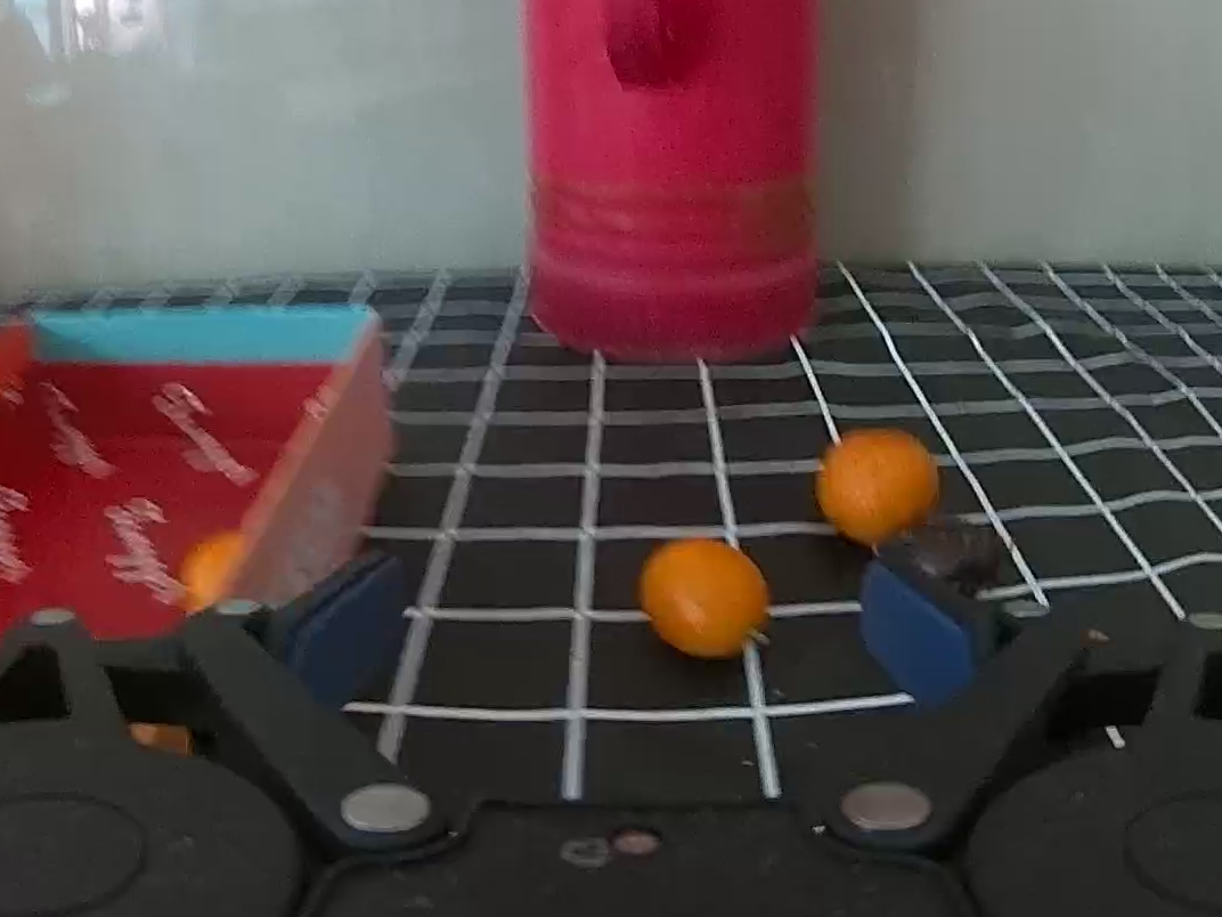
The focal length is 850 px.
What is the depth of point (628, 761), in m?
0.183
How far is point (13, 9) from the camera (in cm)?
42.4
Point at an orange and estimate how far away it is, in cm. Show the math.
Position in the image: (701, 590)
Endpoints: (641, 598), (768, 598)
Apparent size = 768 - 641 = 127 px
True size ≈ 3.3 cm
Depth = focal length * true size / apparent size = 850 * 3.3 / 127 = 22.1 cm
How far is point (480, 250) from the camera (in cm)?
50.7
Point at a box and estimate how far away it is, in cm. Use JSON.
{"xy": [80, 452], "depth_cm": 29.2}
